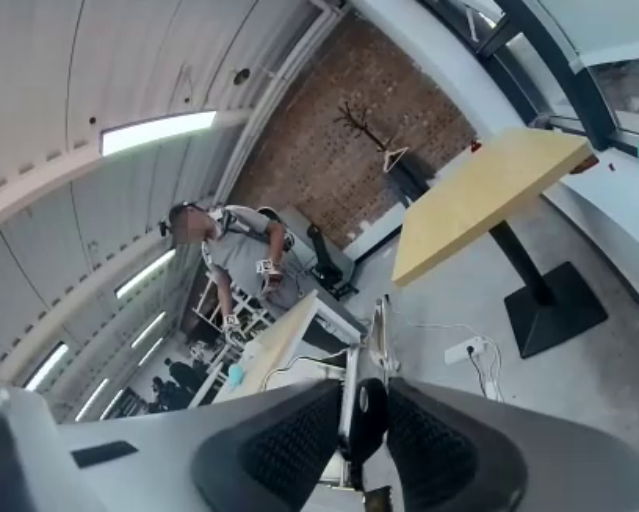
How far does pixel column 215, row 234 lie from the point of view of this shot? 146 cm
Pick the nearer of pixel column 508, row 362 and pixel column 234, row 58. pixel column 508, row 362
Let me know how far beyond pixel column 550, row 229 pixel column 182, row 282 sits along the viewing direction. 417 cm
i need the depth for pixel column 397, row 188 279 cm
Depth of pixel column 287, row 79 from the viewer? 263 cm
